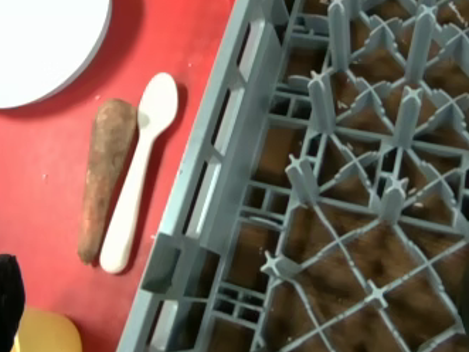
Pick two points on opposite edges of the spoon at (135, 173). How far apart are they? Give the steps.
True span ~ 15.8 cm
Endpoints: (105, 269), (168, 75)
Span in pixels = sqrt((168 - 105)**2 + (269 - 75)**2) = 204 px
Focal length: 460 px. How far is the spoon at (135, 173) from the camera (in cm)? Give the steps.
Depth = focal length * true span / span in pixels = 460 * 15.8 / 204 = 35.6 cm
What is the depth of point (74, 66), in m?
0.418
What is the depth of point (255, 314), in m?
0.298
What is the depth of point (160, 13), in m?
0.423
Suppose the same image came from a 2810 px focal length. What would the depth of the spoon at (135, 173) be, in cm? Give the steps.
Depth = focal length * true span / span in pixels = 2810 * 15.8 / 204 = 217.6 cm
